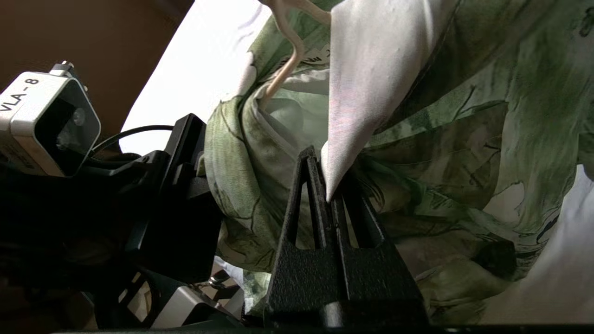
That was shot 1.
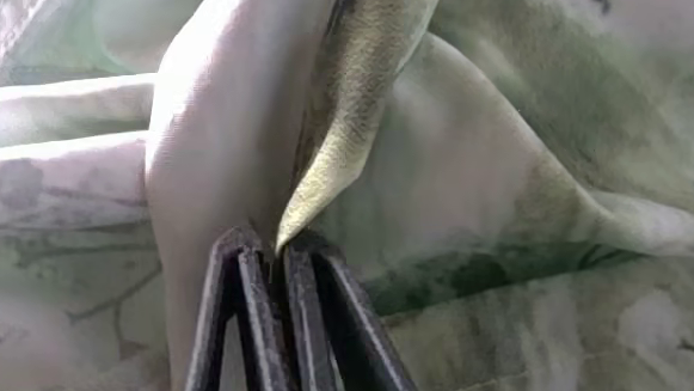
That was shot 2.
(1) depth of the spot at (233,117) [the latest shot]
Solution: About 0.132 m from the camera.
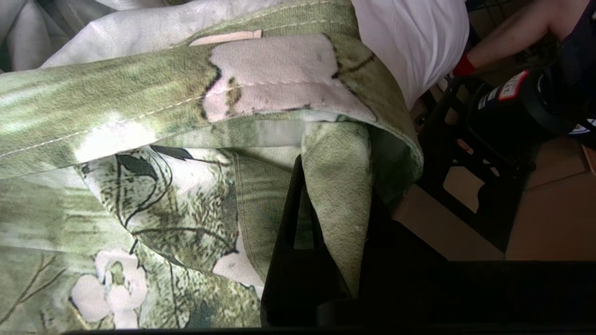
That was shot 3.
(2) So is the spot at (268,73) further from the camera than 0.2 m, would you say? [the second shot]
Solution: no
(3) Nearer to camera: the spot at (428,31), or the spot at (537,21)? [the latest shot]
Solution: Closer: the spot at (428,31)
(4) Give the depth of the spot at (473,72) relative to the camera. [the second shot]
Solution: Somewhere near 0.148 m.
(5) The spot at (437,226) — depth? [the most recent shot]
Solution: About 0.320 m.
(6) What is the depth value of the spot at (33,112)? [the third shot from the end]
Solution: 0.146 m.
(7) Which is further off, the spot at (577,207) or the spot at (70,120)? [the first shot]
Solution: That would be the spot at (577,207).
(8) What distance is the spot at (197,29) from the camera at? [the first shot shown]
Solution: It's about 0.735 m away.
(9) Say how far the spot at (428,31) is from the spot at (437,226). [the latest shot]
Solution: About 0.258 m.
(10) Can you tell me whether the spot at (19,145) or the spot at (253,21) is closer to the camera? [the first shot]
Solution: Going with the spot at (19,145).
